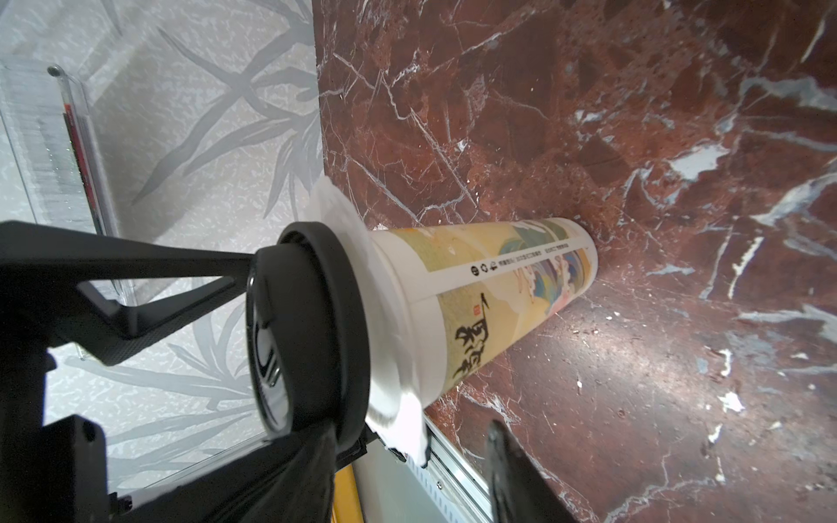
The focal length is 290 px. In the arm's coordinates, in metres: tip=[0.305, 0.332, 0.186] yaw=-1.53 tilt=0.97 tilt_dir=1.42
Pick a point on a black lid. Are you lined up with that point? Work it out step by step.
Black lid: pixel (306, 322)
Where the gripper would land if it went straight down: (633, 297)
Gap right in the picture ≈ -0.024 m
Gap up in the picture ≈ 0.033 m (measured parallel to the ground, though from here the point appears below the landing spot)
Picture right, in the arm's axes = (cos(yaw), sin(yaw)) = (cos(-1.53), sin(-1.53)) = (0.041, -0.999)
Picture up, in the arm's axes = (-sin(yaw), cos(yaw)) = (0.999, 0.041)
Move = gap right * picture right + gap up * picture up = -0.024 * (0.041, -0.999) + 0.033 * (0.999, 0.041) = (0.032, 0.025) m
Goal = tip + move = (0.305, 0.332) + (0.032, 0.025) = (0.337, 0.357) m
Length of the move = sqrt(0.032^2 + 0.025^2) = 0.041 m
Lined up (within 0.02 m)? 0.041 >= 0.02, so no
